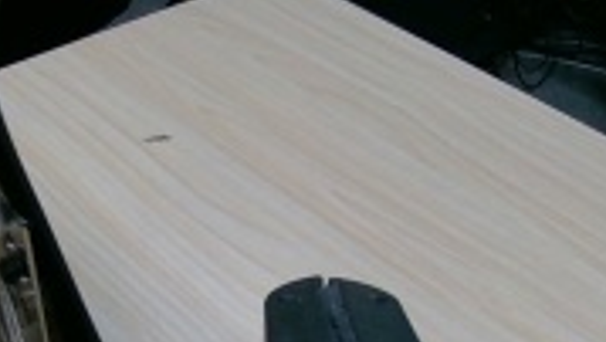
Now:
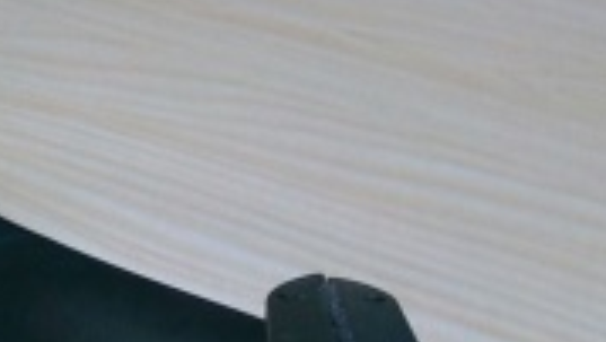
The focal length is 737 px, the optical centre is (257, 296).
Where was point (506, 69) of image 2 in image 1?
out of view
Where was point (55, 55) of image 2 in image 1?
hidden
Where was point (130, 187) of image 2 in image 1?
out of view
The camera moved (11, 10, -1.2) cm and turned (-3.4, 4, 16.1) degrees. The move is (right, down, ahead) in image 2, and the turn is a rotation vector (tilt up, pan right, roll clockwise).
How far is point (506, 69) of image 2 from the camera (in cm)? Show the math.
In image 1: out of view, so can't triangulate
Estimated depth ≈ 31.8 cm
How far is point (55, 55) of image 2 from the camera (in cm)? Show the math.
In image 1: hidden, so can't triangulate
Estimated depth ≈ 33.6 cm
